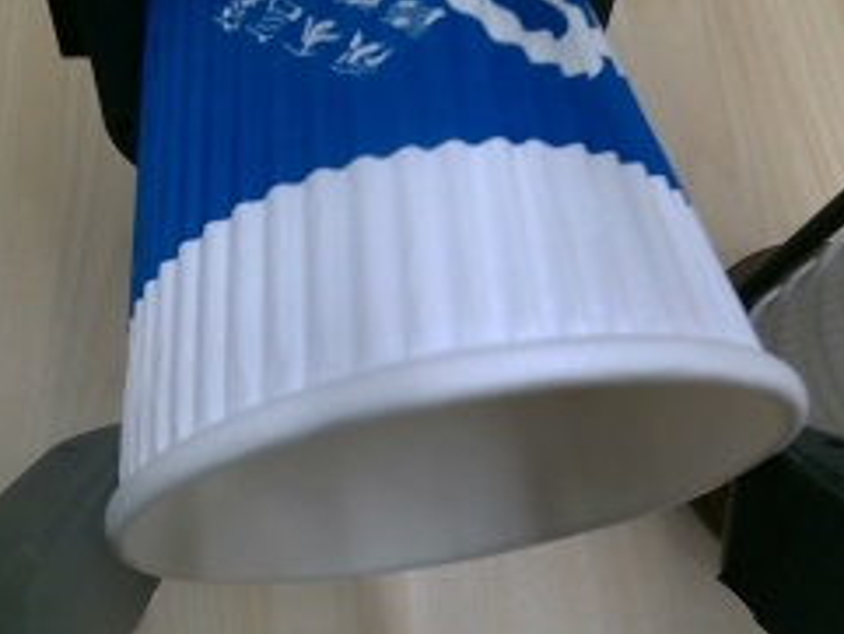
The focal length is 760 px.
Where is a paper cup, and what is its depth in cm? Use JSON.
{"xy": [450, 369], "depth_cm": 5.2}
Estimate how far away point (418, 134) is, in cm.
5.9
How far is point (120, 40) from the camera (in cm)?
10.7
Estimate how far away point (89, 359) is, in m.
0.197
